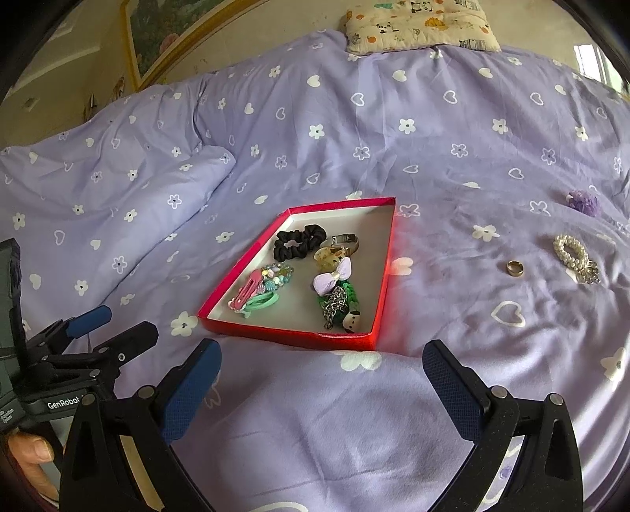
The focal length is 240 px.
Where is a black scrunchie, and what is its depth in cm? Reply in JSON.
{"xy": [309, 239], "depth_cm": 38.1}
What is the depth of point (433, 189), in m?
0.399
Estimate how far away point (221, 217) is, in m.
0.585
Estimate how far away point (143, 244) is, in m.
0.522
